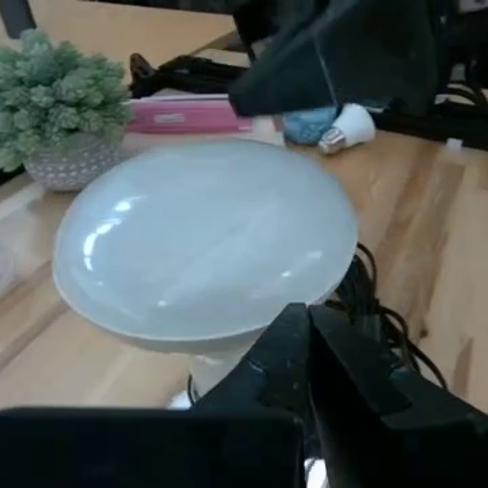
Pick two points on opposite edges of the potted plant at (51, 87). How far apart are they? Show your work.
Physical size ≈ 11.3 cm
Endpoints: (21, 164), (68, 44)
Size in pixels = sqrt((68 - 21)^2 + (164 - 44)^2) = 129 px
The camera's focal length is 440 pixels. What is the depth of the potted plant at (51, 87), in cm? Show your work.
Depth = focal length * physical size / size in pixels = 440 * 11.3 / 129 = 38.5 cm
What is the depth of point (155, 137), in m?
0.513
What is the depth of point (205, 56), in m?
0.757
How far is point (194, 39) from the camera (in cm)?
84.6
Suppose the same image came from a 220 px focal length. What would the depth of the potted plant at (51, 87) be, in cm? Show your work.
Depth = focal length * physical size / size in pixels = 220 * 11.3 / 129 = 19.3 cm
